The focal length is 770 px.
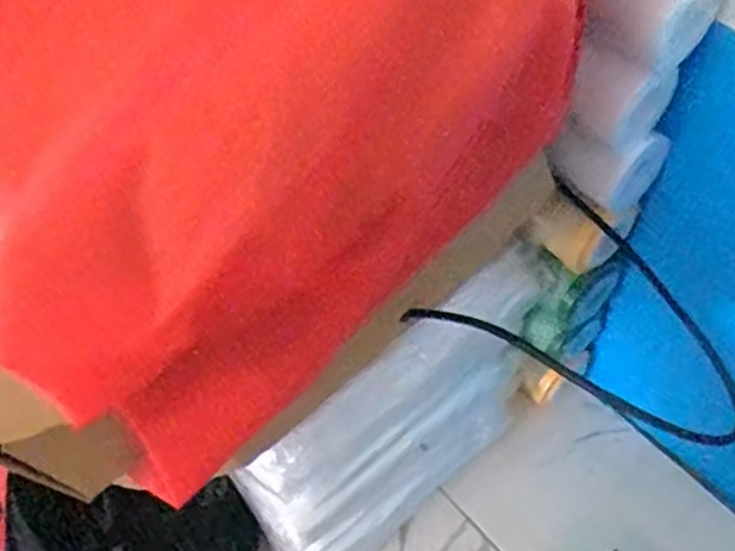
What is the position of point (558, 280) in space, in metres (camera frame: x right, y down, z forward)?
(0.150, 0.004, 0.598)

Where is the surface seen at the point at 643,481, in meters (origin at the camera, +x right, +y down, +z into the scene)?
(0.259, 0.193, 0.699)

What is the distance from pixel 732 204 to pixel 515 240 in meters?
0.151

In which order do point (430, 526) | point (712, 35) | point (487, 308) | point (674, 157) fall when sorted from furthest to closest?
point (430, 526)
point (487, 308)
point (674, 157)
point (712, 35)

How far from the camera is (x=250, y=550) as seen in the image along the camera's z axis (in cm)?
60.4

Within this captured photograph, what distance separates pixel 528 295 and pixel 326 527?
24.2 centimetres

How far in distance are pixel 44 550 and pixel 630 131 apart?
1.497 ft

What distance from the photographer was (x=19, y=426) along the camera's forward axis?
0.988 feet

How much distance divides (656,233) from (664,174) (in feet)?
0.170

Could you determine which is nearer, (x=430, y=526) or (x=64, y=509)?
(x=64, y=509)

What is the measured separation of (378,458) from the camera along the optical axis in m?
0.599

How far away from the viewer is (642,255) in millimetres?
578

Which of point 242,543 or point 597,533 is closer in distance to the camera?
point 242,543

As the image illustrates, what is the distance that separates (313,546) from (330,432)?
0.120 metres

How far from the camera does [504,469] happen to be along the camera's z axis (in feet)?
2.378

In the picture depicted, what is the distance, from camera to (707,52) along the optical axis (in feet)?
1.494

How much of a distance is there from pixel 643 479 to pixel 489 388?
0.183m

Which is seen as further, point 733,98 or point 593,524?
point 593,524

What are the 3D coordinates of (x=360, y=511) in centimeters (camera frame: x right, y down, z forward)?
(-0.6, 19.3, 62.1)

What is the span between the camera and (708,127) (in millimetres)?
492

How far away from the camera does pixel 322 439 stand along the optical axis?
0.537 meters

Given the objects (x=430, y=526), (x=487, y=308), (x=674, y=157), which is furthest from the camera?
(x=430, y=526)

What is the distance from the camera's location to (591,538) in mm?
689
